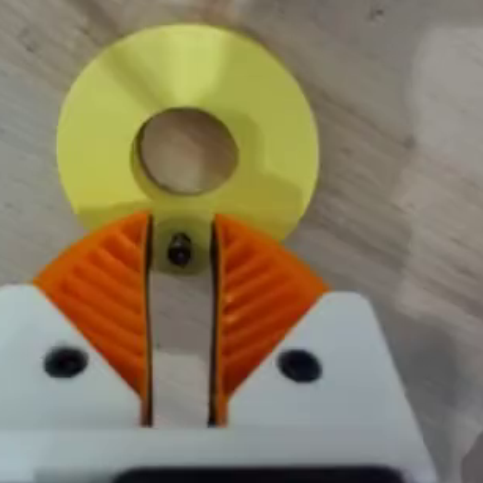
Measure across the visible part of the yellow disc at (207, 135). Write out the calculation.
True size: about 8.8 cm
Opposite edges: (65, 188), (306, 99)
Apparent size = sqrt((306 - 65)^2 + (188 - 99)^2) = 257 px
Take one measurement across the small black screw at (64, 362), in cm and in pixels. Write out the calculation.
True size: about 1.1 cm
Opposite edges: (44, 362), (87, 362)
Apparent size = 87 - 44 = 43 px
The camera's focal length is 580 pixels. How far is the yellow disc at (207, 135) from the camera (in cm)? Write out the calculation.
Depth = focal length * true size / apparent size = 580 * 8.8 / 257 = 19.9 cm
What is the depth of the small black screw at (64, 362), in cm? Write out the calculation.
Depth = focal length * true size / apparent size = 580 * 1.1 / 43 = 14.8 cm
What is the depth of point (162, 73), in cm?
18.8
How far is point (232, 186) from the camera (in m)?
0.20
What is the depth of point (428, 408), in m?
0.24
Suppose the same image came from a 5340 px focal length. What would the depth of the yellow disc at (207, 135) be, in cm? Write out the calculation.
Depth = focal length * true size / apparent size = 5340 * 8.8 / 257 = 182.8 cm
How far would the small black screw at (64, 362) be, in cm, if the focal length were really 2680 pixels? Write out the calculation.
Depth = focal length * true size / apparent size = 2680 * 1.1 / 43 = 68.6 cm
